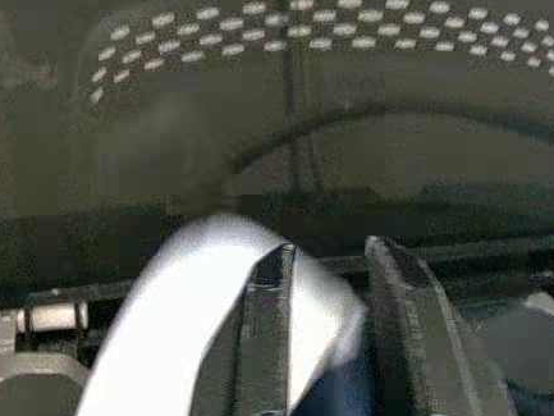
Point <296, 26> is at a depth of 245 millimeters.
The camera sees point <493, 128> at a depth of 303 millimeters.
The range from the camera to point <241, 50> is 245 millimeters.
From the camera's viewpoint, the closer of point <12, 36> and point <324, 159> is point <12, 36>.
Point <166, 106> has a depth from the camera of 249 millimeters.
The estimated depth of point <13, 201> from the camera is 252 millimeters.
